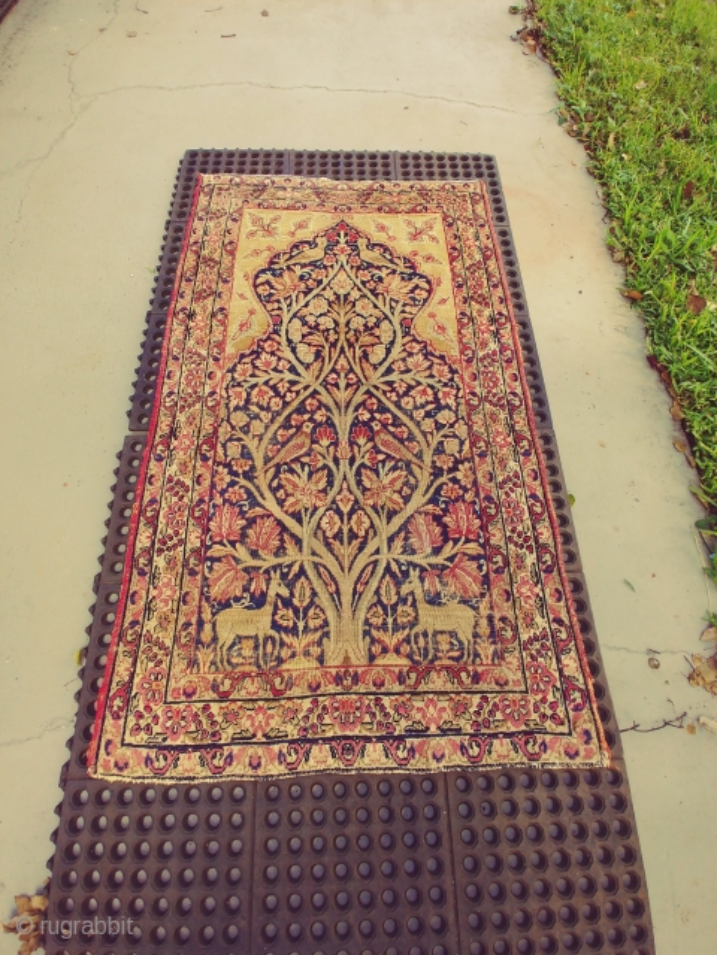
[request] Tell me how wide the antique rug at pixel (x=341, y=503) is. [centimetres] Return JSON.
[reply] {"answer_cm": 86.3}
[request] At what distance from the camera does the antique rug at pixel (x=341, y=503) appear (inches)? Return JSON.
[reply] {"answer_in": 59.6}
